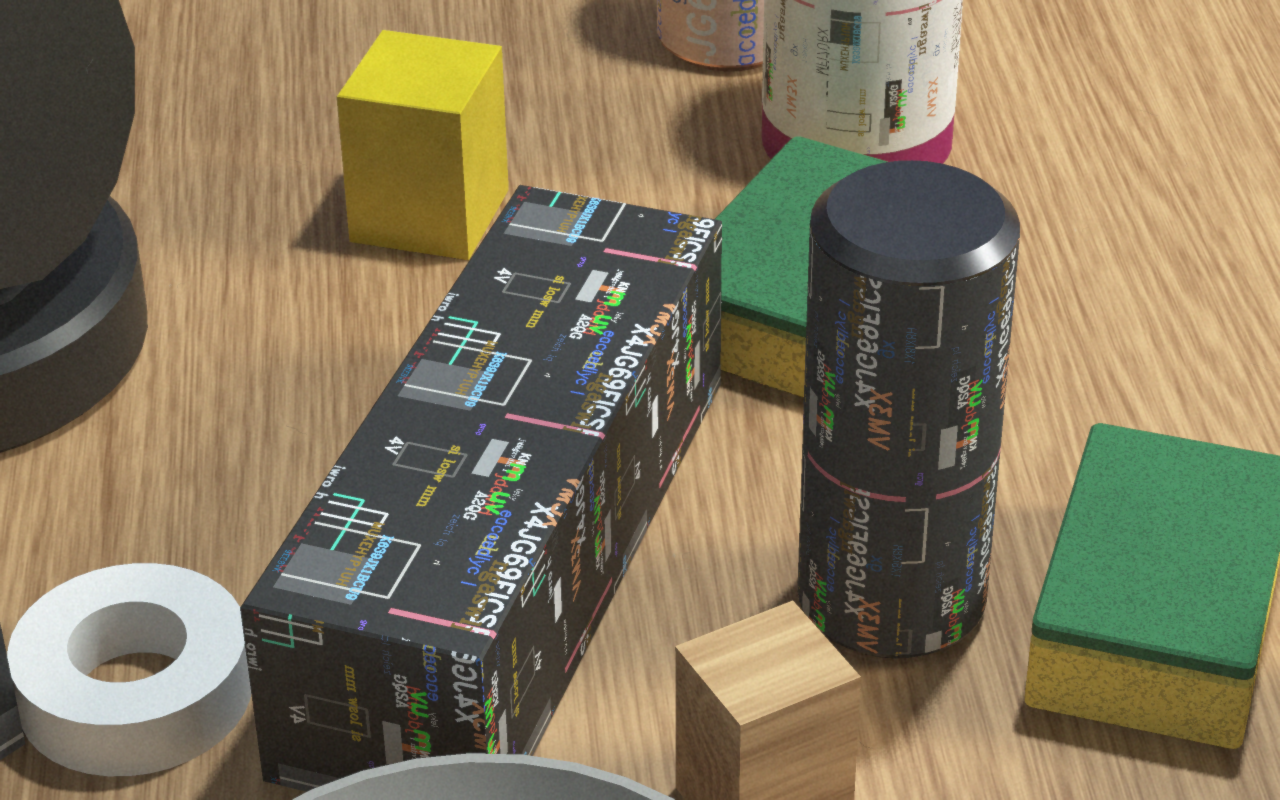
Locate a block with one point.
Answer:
[424,144]

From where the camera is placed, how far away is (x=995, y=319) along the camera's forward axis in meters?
0.70

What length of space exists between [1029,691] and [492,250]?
0.666ft

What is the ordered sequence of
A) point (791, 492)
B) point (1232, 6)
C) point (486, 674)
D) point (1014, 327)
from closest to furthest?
point (486, 674), point (791, 492), point (1014, 327), point (1232, 6)

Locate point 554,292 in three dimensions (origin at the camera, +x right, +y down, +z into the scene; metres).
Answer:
(-0.024, -0.031, 0.791)

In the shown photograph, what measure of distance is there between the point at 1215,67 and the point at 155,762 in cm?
48.8

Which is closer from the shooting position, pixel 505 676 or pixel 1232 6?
pixel 505 676

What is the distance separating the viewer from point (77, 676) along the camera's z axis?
2.400ft

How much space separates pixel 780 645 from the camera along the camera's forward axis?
692 mm

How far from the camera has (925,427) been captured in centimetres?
70.6

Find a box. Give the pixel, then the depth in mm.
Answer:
[489,495], 720 mm

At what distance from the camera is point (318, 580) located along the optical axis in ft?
2.28

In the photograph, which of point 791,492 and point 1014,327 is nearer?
point 791,492

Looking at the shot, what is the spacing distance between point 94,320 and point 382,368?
3.59 inches

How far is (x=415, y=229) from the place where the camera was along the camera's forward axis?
2.991ft

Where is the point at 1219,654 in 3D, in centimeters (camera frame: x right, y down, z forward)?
(15.0, 6.6, 71.5)

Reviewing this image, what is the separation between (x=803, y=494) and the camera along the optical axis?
0.75 m

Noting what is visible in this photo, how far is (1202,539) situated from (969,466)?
76 mm

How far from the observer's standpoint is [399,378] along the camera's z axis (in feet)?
2.49
